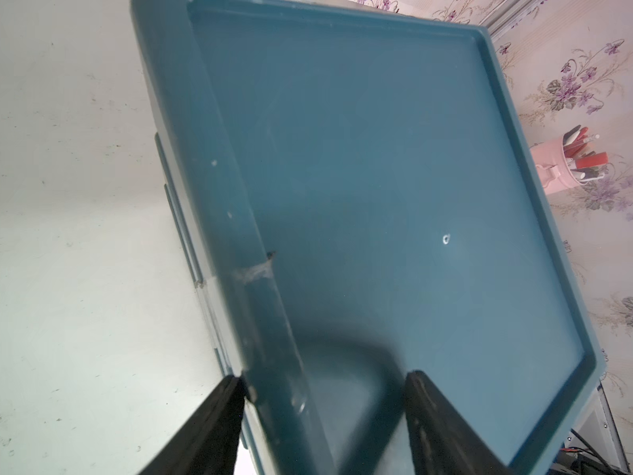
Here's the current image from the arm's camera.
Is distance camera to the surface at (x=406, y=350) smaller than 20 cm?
yes
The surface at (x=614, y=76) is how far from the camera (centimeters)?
47.9 cm
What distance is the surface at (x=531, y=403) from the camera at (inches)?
5.0 in
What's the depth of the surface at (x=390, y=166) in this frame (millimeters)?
115 mm
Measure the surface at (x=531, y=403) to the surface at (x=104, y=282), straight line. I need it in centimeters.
31.7 cm
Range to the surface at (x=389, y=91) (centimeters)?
12.2 cm
